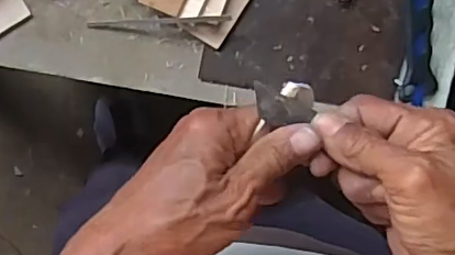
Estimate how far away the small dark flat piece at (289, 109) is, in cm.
33.3
